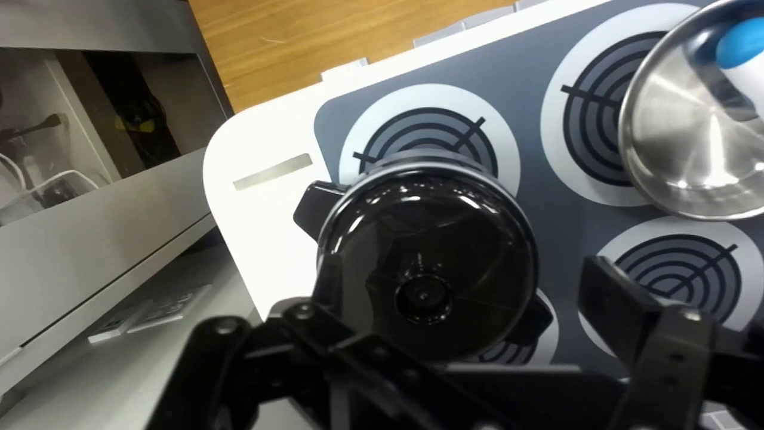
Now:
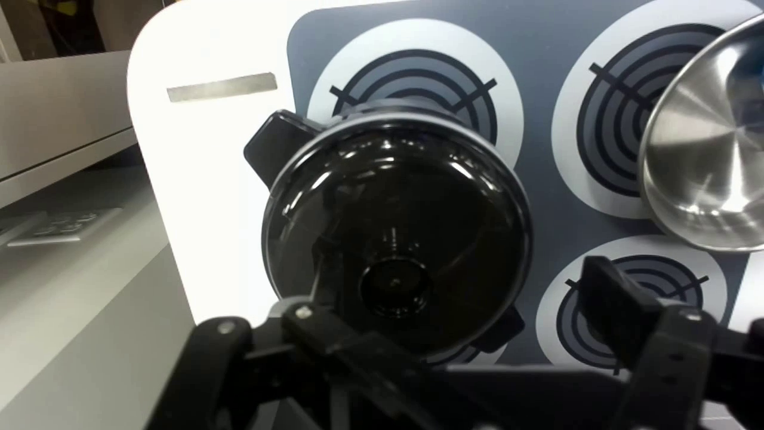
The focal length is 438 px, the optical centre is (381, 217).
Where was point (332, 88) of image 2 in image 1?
[354, 154]
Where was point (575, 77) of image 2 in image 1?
[551, 99]
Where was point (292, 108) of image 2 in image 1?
[326, 176]
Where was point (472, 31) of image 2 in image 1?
[454, 85]
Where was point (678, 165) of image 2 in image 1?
[668, 150]
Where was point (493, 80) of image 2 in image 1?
[481, 118]
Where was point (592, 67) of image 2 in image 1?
[563, 88]
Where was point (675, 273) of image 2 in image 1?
[701, 247]
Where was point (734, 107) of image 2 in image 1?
[706, 89]
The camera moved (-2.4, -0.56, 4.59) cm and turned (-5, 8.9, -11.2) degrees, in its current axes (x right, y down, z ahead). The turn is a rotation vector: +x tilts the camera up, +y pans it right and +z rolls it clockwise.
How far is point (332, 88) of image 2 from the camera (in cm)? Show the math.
Match in image 1: (354, 154)
Lens distortion: small
With the camera's turn undone = (354, 154) rotated by (5, -8.9, 11.2) degrees = (301, 102)
Disparity in x = 301 − 332 = -31 px
Pixels from centre = 301 − 381 = -80 px
Depth = (focal length × move right − pixels from centre × move ahead) ÷ disparity = (438 × (-2.4) − (-80) × 4.59) ÷ (-31) = (-1051.2 − (-367.2)) ÷ (-31) = -684 ÷ (-31) = 22.1 cm
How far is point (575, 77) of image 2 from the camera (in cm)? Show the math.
Match in image 1: (551, 99)
Lens distortion: small
With the camera's turn undone = (551, 99) rotated by (5, -8.9, 11.2) degrees = (502, 92)
Disparity in x = 502 − 575 = -73 px
Pixels from centre = 502 − 381 = 121 px
Depth = (focal length × move right − pixels from centre × move ahead) ÷ disparity = (438 × (-2.4) − 121 × 4.59) ÷ (-73) = (-1051.2 − 555.39) ÷ (-73) = -1606.59 ÷ (-73) = 22.0 cm
